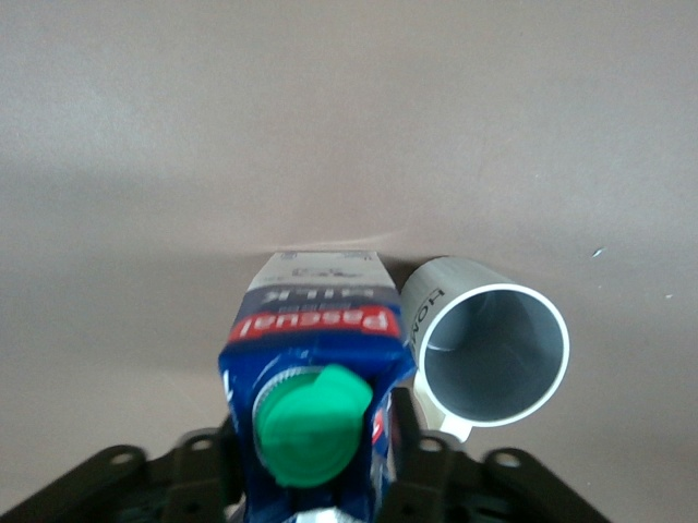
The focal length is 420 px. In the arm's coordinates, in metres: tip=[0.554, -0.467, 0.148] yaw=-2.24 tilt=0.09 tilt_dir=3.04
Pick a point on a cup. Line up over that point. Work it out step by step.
Cup: pixel (488, 338)
Spot straight below the gripper: (325, 425)
Offset right in the picture ~ 0.113 m
Offset up in the picture ~ -0.014 m, after correcting for the viewing angle (in raw pixels, the point is above the landing spot)
Picture right, in the arm's axes = (cos(yaw), sin(yaw)) = (cos(-2.24), sin(-2.24)) = (-0.620, -0.784)
Picture up, in the arm's axes = (-sin(yaw), cos(yaw)) = (0.784, -0.620)
Move = offset right * picture right + offset up * picture up = 0.113 * (-0.620, -0.784) + (-0.014) * (0.784, -0.620) = (-0.081, -0.080) m
Goal = tip + move = (0.554, -0.467) + (-0.081, -0.080) = (0.473, -0.547) m
Distance to move = sqrt((-0.081)**2 + (-0.080)**2) = 0.114 m
Lined up before the move (within 0.02 m)? 0.114 >= 0.02, so no
